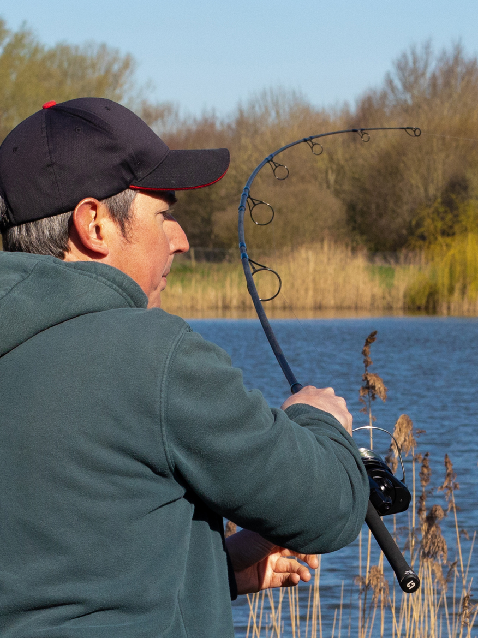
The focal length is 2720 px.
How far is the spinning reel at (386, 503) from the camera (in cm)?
330.9
